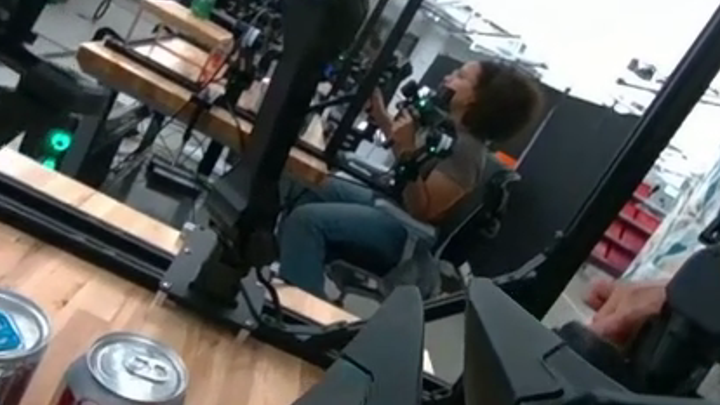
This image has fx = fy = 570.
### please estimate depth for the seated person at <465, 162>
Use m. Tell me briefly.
It's roughly 1.94m from the lens.

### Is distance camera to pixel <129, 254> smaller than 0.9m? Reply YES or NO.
YES

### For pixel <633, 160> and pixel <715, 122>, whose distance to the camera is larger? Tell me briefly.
Pixel <715, 122> is further.

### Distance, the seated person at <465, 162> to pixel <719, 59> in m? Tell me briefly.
Looks like 1.29m.

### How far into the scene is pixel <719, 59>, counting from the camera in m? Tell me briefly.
Its depth is about 0.65m.

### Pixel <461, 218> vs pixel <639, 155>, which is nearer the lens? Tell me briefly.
Pixel <639, 155> is closer.

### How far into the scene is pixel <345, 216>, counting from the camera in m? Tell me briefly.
It's 2.03m away.

